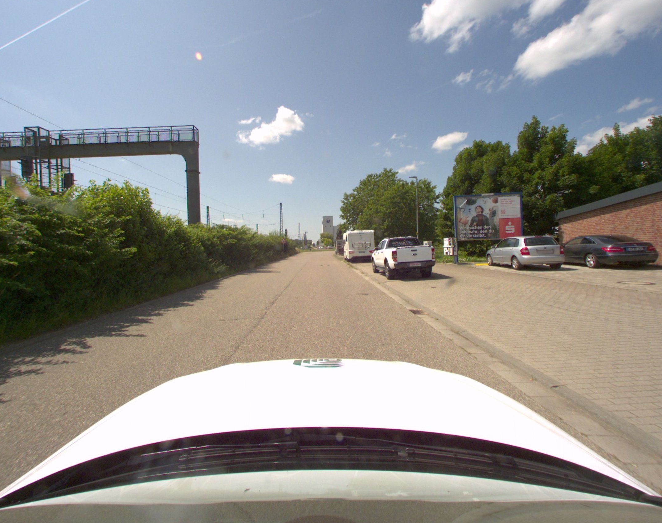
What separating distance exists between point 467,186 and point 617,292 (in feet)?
64.9

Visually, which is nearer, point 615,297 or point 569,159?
point 615,297

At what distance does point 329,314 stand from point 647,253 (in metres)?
13.1

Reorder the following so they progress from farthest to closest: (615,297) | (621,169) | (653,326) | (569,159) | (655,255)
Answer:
(621,169) → (569,159) → (655,255) → (615,297) → (653,326)

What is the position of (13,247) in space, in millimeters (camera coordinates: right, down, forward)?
(-5296, -221, 4654)

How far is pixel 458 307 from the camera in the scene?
23.4 ft

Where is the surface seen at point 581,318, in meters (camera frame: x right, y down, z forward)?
(4.40, 0.98, 5.63)

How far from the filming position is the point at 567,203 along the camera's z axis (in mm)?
18677

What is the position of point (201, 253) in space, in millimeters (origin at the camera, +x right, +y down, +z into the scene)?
(-5982, -363, 13390)

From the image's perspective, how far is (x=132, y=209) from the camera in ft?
26.7

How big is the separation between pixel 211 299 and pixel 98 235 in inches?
129

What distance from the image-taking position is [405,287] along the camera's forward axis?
35.0 ft

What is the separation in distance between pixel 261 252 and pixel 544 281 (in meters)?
22.1

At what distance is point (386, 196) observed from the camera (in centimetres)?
3052

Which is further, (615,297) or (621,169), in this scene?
(621,169)

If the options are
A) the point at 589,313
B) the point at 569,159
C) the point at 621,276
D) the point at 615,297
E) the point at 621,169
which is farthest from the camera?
the point at 621,169

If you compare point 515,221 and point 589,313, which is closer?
point 589,313

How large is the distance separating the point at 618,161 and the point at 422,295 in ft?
68.3

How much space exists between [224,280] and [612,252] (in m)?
15.8

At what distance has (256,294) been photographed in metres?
9.59

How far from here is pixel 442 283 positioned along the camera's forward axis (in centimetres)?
1083

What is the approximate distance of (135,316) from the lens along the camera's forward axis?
656cm

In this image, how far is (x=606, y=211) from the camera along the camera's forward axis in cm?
1508
